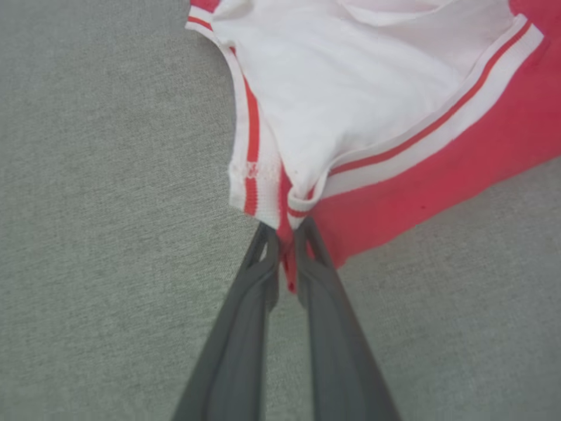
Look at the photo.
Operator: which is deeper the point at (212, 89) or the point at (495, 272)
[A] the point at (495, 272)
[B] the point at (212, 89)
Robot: B
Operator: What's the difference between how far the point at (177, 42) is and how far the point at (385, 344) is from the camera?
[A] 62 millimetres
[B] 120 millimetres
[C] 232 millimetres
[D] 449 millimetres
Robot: A
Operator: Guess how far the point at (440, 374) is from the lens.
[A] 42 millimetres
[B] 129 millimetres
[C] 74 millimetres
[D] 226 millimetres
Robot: B
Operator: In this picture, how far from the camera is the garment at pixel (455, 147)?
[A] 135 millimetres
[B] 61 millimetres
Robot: A
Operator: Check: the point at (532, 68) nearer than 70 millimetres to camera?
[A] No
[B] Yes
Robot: A
